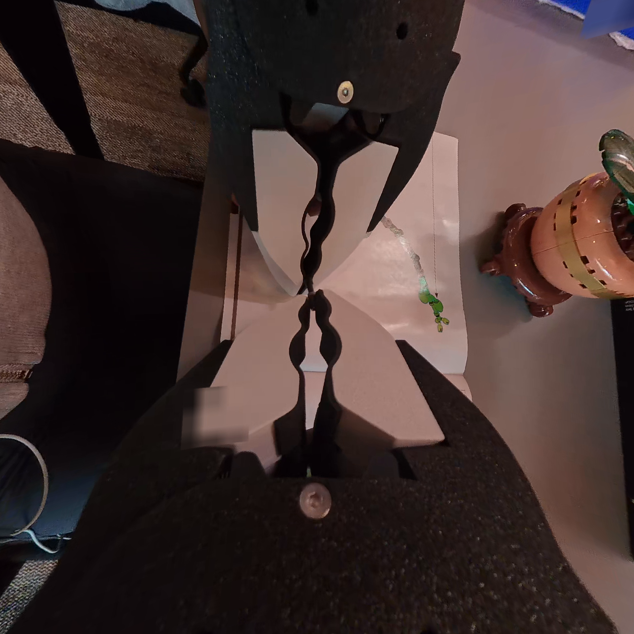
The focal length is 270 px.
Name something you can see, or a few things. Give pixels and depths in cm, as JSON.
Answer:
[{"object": "dark box", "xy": [623, 377], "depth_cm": 24.4}]

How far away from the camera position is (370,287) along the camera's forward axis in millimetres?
191

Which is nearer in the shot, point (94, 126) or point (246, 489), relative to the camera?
point (246, 489)

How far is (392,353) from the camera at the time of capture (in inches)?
3.50

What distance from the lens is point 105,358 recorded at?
25.1 centimetres

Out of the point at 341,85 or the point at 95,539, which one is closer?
the point at 95,539

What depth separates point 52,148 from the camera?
751 millimetres

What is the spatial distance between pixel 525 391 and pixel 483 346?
53 mm

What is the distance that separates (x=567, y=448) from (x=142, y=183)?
47.3 centimetres

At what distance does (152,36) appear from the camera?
0.871 m

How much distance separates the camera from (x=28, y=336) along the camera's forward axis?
17.6cm

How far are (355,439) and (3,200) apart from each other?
0.865ft

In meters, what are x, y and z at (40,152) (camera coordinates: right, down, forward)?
(-0.276, -0.164, 0.265)

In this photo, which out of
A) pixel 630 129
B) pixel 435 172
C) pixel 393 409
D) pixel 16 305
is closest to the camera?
pixel 393 409

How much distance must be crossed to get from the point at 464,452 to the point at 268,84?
0.122 m

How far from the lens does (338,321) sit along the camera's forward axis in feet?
0.341

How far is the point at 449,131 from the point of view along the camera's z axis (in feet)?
0.743

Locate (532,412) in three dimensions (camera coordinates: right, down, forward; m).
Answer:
(0.176, 0.078, 0.218)
